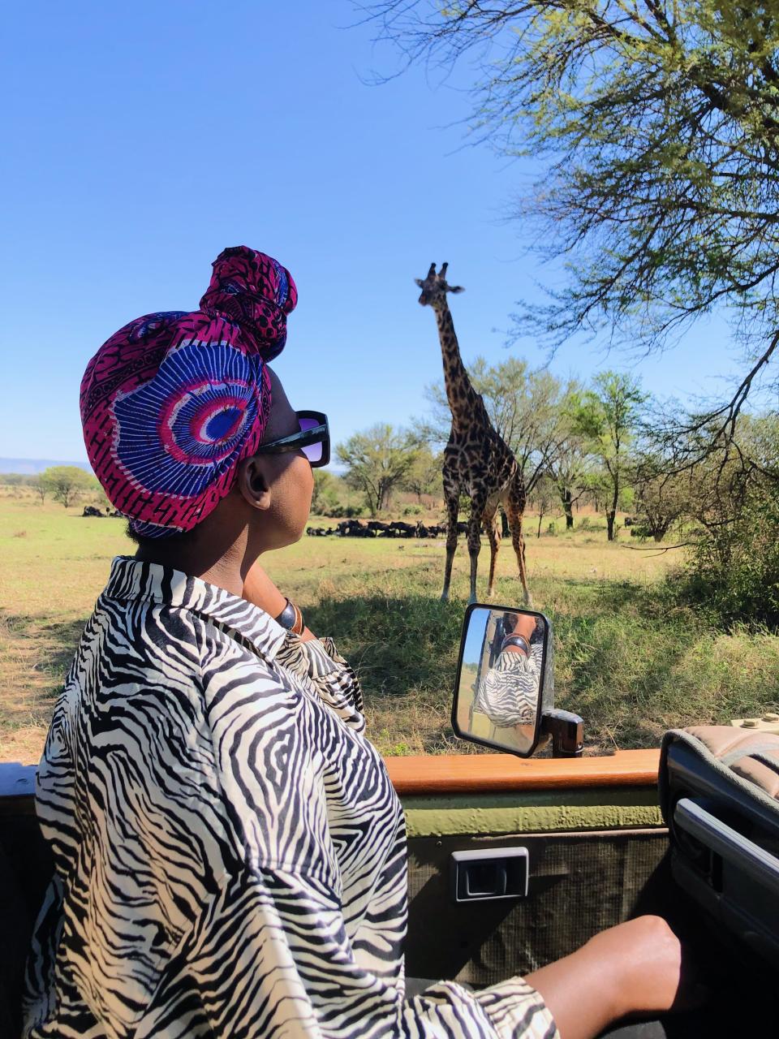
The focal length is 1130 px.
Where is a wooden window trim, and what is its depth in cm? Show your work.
Position in the image: (519, 772)
Opposite edges: (390, 776), (656, 768)
Size in the image = sqrt((656 - 390)**2 + (776 - 768)**2) = 266 px
Actual size ~ 41.8 cm
Depth = focal length * actual size / size in the image = 1130 * 41.8 / 266 = 177.6 cm
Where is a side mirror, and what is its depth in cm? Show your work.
Position in the image: (510, 683)
Opposite edges: (480, 603), (534, 750)
Size in the image = sqrt((534 - 480)**2 + (750 - 603)**2) = 157 px
Actual size ~ 25.9 cm
Depth = focal length * actual size / size in the image = 1130 * 25.9 / 157 = 186.4 cm
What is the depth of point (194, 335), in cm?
135.8
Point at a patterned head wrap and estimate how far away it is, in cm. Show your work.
Position in the image: (187, 395)
Opposite edges: (121, 511), (264, 256)
Size in the image = sqrt((264 - 121)**2 + (511 - 256)**2) = 292 px
Actual size ~ 35.4 cm
Depth = focal length * actual size / size in the image = 1130 * 35.4 / 292 = 137.0 cm
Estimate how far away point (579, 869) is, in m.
1.78
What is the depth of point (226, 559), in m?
1.44
